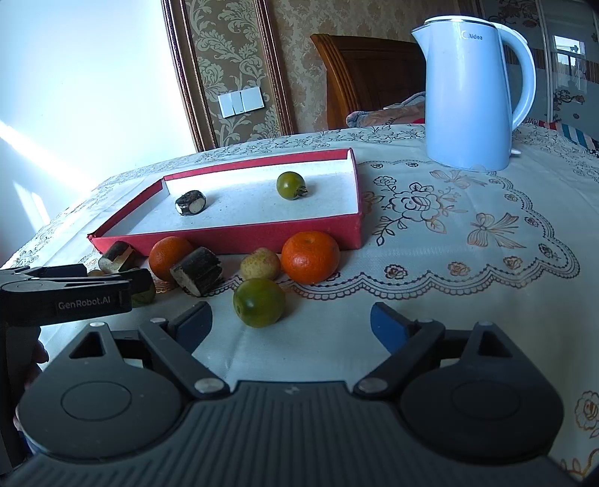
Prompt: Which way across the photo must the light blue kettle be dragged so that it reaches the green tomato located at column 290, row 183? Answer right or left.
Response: left

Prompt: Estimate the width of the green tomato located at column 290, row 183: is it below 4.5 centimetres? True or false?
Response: true

